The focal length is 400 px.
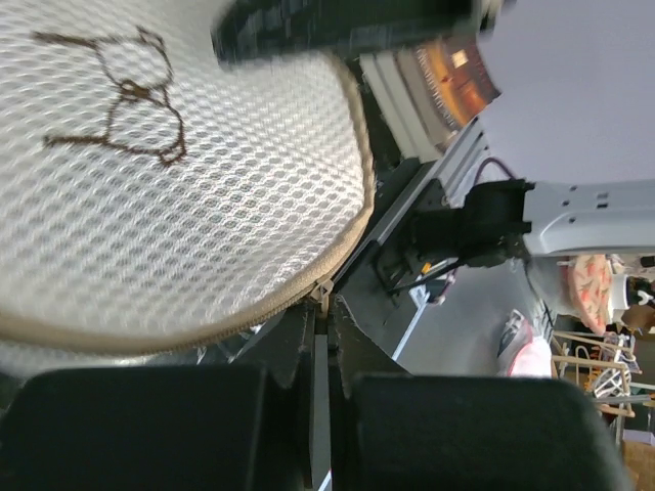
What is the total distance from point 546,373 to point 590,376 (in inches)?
143.93

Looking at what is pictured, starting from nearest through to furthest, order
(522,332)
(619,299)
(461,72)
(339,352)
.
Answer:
(339,352) < (461,72) < (522,332) < (619,299)

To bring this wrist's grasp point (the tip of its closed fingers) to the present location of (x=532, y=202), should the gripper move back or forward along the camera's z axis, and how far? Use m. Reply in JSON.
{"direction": "forward", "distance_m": 0.244}

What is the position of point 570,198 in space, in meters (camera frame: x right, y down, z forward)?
(0.228, -0.048, 0.374)

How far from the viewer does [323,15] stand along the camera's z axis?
11.6 centimetres

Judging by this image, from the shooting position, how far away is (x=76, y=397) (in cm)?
3.3

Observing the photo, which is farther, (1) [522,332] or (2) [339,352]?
(1) [522,332]

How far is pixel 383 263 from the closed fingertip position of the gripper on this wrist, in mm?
322

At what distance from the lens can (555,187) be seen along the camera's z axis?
0.385 metres

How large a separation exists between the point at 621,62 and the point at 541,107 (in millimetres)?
113

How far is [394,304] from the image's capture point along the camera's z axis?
48.2 cm

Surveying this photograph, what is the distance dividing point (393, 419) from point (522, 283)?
0.876m

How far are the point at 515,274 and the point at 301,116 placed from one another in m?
0.741

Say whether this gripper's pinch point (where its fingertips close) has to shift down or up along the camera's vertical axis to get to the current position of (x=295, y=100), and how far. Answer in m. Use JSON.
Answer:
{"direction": "up", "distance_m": 0.080}

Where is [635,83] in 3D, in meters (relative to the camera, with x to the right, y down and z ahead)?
(0.418, -0.227, 0.539)

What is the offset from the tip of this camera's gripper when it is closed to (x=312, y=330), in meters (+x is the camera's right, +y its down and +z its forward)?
(-0.002, 0.002, -0.045)

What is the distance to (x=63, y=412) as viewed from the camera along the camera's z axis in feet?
0.105

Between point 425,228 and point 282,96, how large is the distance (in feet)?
1.168

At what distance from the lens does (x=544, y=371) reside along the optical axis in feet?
2.277

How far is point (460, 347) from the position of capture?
1.976ft

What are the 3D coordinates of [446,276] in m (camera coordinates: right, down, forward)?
(0.169, 0.039, 0.572)

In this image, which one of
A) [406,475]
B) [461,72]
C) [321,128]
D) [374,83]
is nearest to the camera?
[406,475]

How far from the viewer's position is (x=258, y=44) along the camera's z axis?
0.391ft

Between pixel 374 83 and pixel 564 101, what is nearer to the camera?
pixel 374 83

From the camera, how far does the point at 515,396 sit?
3.3 cm

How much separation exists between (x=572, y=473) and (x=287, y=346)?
69mm

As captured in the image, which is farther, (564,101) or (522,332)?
(522,332)
